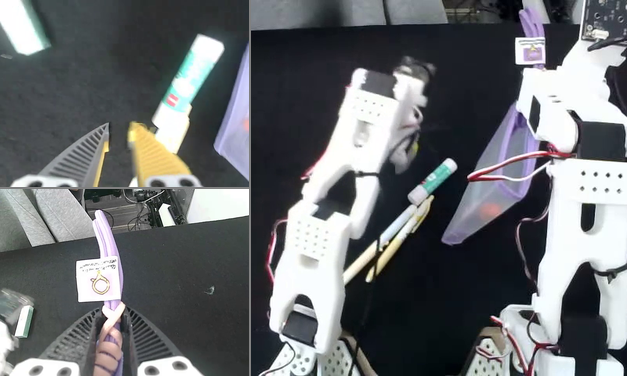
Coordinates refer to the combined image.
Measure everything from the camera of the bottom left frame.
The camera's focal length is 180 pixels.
### What distance separates the small green-and-white block at (23, 322) from the camera?
13.2 inches

### I'd like the real length of the small green-and-white block at (23, 322), please.
2.4 inches

### I want to know how far the pouch at (106, 236) is from the camera.
5.4 inches

